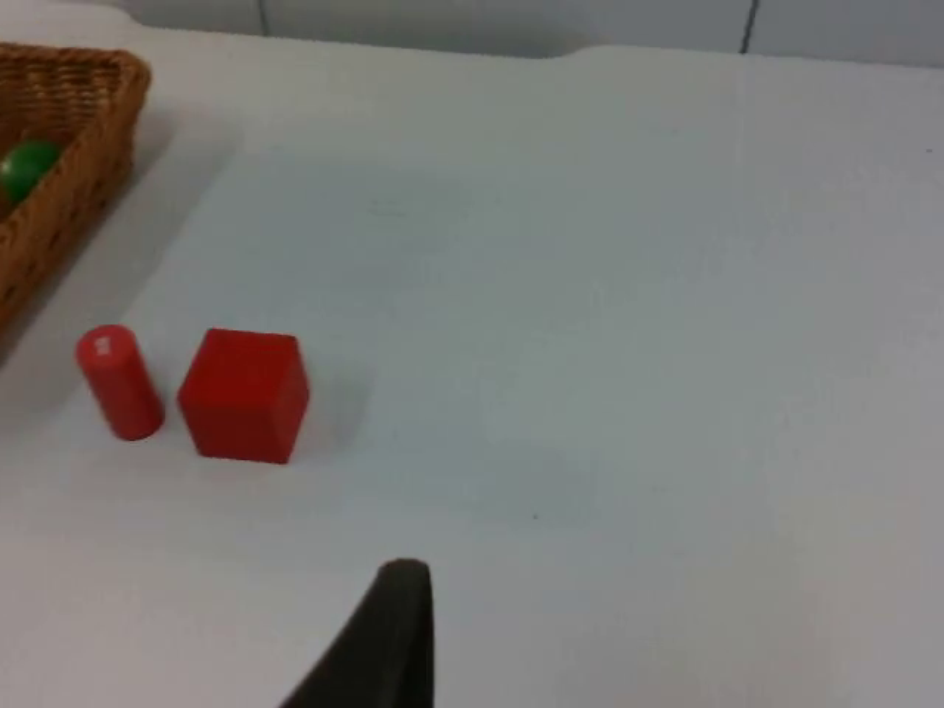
Sanity check: how long is the red cylinder really? Report lengths in mm.
65

Not the length, the width: how wide is the cube? Report lengths in mm.
69

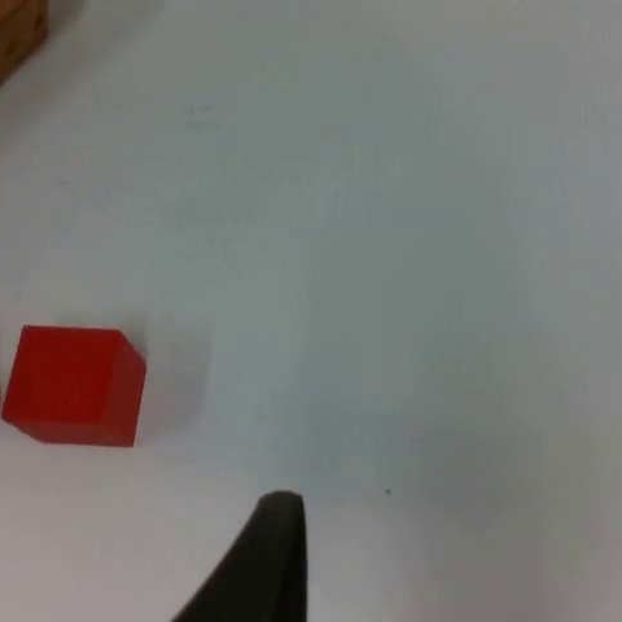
Not the length, the width: how wide is the red cube at (74, 391)? Report lengths in mm.
64

